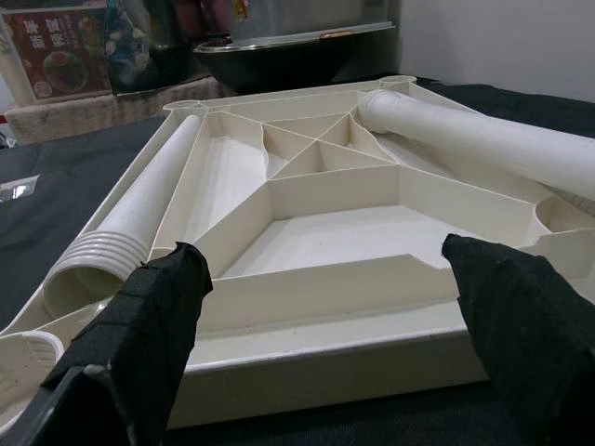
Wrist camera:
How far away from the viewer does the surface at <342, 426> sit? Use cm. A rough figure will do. Depth: 14 centimetres.
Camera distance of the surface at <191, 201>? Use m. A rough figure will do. 0.30 metres, roughly.
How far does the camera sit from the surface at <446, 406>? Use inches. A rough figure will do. Looks like 6 inches.
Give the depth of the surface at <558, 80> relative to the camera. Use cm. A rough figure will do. It's 50 centimetres away.
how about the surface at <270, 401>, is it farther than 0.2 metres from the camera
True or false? False
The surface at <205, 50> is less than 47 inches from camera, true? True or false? True
